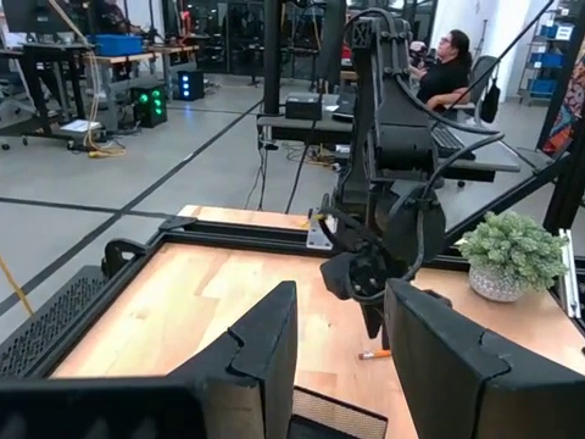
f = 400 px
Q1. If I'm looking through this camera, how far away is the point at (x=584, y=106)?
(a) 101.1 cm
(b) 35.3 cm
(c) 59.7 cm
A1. (c)

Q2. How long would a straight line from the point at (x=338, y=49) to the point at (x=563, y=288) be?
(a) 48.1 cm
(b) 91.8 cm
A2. (b)

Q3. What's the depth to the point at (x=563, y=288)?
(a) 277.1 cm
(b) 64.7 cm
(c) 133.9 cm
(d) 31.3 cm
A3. (b)

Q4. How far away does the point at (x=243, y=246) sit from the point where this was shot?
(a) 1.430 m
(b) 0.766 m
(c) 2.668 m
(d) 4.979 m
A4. (b)

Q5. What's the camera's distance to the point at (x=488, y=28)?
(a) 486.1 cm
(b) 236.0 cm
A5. (a)

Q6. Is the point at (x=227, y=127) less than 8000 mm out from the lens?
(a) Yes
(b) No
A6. (a)

